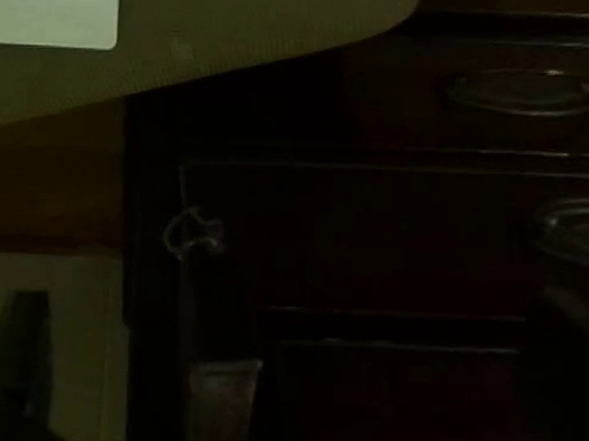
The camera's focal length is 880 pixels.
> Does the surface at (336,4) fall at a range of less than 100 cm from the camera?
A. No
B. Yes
B
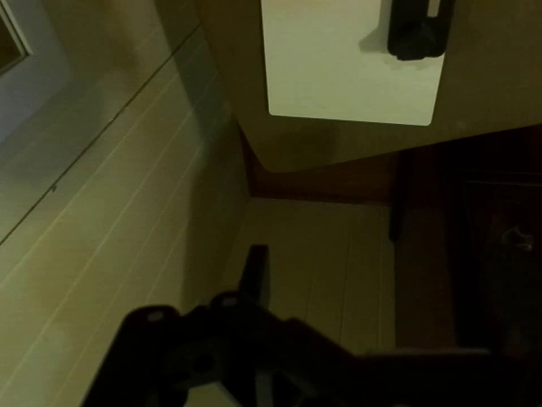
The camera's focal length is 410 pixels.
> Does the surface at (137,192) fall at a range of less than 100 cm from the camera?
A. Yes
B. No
A
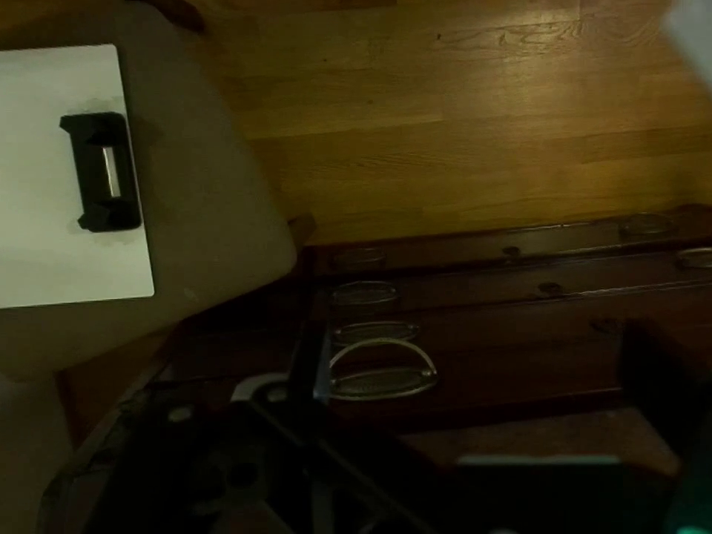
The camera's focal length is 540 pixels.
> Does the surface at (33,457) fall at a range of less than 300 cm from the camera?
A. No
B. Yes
B
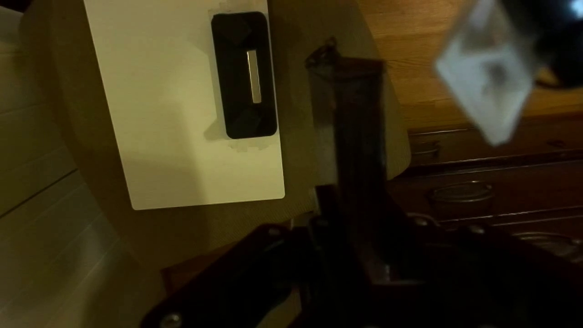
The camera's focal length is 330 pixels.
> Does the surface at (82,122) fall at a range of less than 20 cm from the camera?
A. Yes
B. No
B
